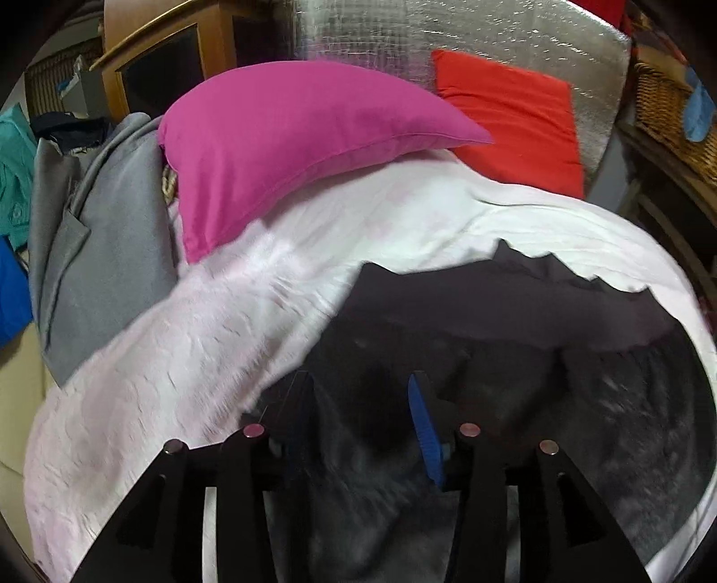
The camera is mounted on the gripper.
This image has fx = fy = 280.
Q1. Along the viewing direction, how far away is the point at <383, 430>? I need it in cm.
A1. Close to 14.1 centimetres.

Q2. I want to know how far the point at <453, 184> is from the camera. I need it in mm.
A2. Estimated at 347 millimetres.

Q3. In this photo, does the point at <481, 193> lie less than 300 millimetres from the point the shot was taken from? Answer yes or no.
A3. No.

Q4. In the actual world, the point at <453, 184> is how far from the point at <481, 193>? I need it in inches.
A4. Roughly 2.9 inches in a straight line.

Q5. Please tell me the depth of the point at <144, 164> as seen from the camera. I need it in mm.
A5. Looks like 263 millimetres.

